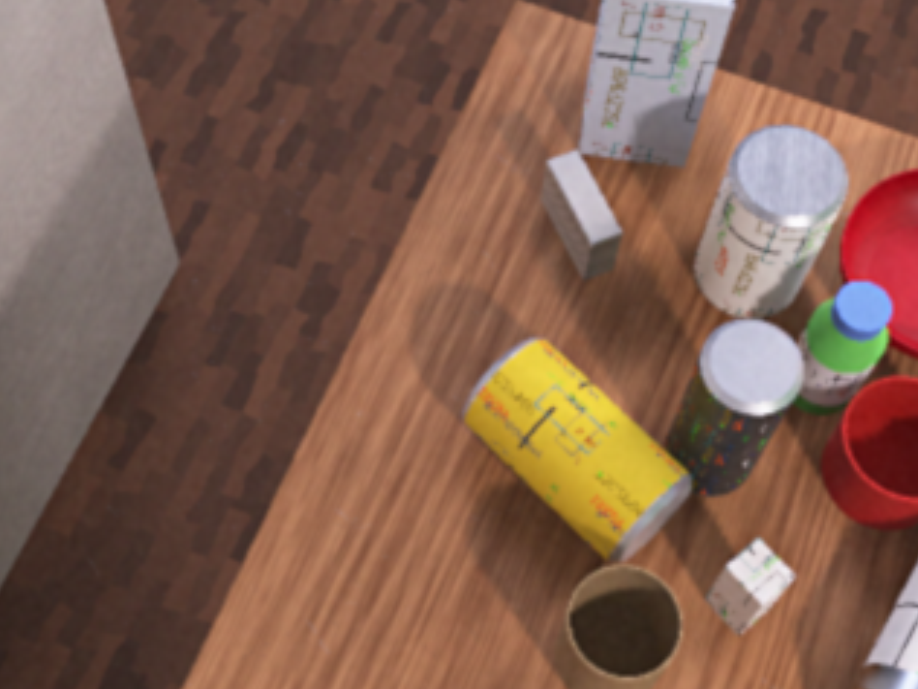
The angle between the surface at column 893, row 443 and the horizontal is 0°.
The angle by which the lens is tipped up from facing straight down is 25°.
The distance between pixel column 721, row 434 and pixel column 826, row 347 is 91 mm.
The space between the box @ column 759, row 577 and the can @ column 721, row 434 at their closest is 44 mm.
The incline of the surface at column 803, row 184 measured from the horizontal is 0°.
